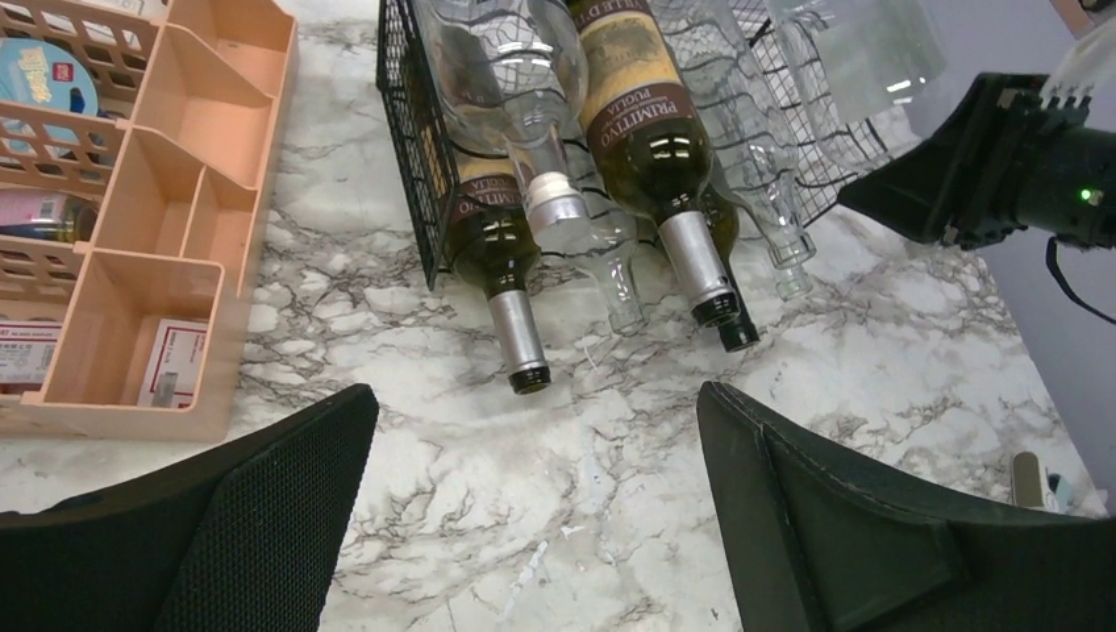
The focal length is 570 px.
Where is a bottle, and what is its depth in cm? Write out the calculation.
Pixel: (645, 132)
Opposite edges: (602, 179), (707, 136)
Size in pixels = √((707 - 602)² + (179 - 136)²) = 113 px
Actual size ≈ 7.0 cm
Depth = focal length · actual size / size in pixels = 570 · 7.0 / 113 = 35.3 cm
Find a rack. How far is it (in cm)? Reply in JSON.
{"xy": [173, 165], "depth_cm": 35.0}
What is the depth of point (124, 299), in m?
0.331
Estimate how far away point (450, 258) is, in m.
0.409
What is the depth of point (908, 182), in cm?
36.5
